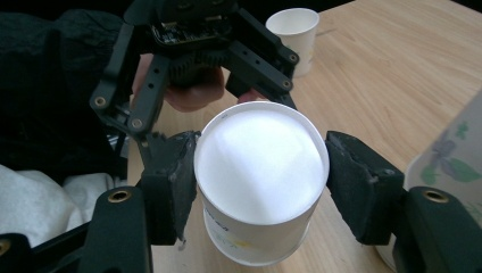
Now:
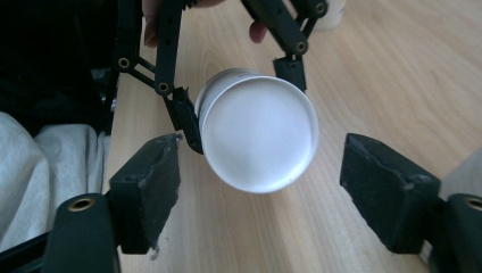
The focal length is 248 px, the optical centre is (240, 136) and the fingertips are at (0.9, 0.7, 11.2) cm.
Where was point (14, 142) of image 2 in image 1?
[54, 198]
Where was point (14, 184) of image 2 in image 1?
[57, 232]
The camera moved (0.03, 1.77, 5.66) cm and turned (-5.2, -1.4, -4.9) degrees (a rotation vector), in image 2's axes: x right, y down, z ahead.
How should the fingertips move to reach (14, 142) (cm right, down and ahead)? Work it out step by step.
Match in image 1: (54, 198)
Lens distortion: small
Without the rotation = (54, 198) rotated by (5.2, 1.4, 4.9) degrees = (63, 158)
Disparity in x = 63 - 14 = 49 px
Pixels from centre = 63 - 240 = -177 px
Depth = (focal length * move right - pixels from centre * move ahead) / disparity = (248 * 0.03 - (-177) * 5.66) / 49 = (7.44 - (-1001.82)) / 49 = 1009.26 / 49 = 20.6 cm
Right of the camera ~ -19.0 cm
Down from the camera ~ 0.6 cm
Offset = (right, down, depth) - fingertips = (-19.0, 0.6, 20.6) - (0.9, 0.7, 11.2) = (-19.9, -0.1, 9.4) cm
If I closed now, would that point be between the fingertips? no
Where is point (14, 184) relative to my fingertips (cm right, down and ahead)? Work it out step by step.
Match in image 1: (57, 232)
Lens distortion: small
Without the rotation = (57, 232) rotated by (5.2, 1.4, 4.9) degrees = (65, 191)
Disparity in x = 65 - 14 = 51 px
Pixels from centre = 65 - 240 = -175 px
Depth = (focal length * move right - pixels from centre * move ahead) / disparity = (248 * 0.03 - (-175) * 5.66) / 51 = (7.44 - (-990.5)) / 51 = 997.94 / 51 = 19.6 cm
Right of the camera ~ -18.1 cm
Down from the camera ~ 3.9 cm
Offset = (right, down, depth) - fingertips = (-18.1, 3.9, 19.6) - (0.9, 0.7, 11.2) = (-19.0, 3.2, 8.4) cm
If I closed now, would that point be between the fingertips? no
